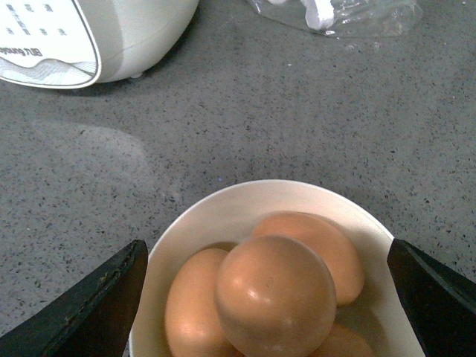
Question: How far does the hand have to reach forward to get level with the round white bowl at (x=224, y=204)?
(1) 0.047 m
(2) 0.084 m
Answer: (1)

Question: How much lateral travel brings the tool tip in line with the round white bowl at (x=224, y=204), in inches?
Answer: 0.6 in to the left.

